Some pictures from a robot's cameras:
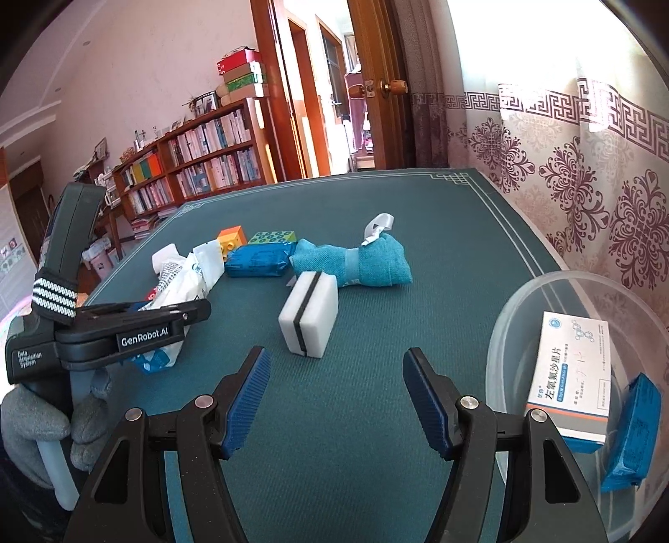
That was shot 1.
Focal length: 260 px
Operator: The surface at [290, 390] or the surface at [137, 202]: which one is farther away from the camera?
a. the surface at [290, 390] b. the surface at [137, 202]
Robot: b
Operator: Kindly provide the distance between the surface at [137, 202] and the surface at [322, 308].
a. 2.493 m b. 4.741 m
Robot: a
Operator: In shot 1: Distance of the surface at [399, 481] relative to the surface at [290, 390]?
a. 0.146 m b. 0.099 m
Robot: b
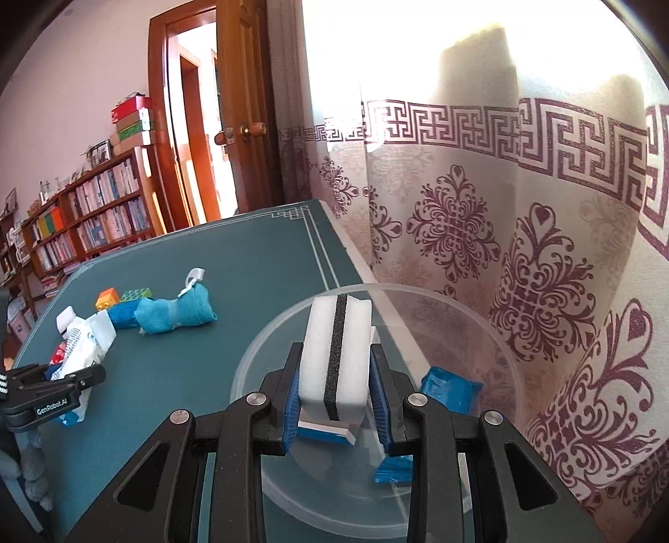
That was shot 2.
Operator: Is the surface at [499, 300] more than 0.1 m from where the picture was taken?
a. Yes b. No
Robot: a
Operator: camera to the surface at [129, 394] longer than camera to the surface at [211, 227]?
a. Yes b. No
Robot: b
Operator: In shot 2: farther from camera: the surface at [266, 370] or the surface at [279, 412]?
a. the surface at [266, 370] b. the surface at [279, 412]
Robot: a
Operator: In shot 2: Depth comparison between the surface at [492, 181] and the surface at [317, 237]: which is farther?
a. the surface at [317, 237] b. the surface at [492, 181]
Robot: a
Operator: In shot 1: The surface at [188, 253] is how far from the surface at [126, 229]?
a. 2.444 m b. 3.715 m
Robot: a
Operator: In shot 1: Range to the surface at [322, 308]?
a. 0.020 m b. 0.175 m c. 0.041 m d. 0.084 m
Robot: b
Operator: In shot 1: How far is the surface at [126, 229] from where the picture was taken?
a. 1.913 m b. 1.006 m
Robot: a
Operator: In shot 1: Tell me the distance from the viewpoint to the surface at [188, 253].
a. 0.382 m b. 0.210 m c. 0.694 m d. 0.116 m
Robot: a
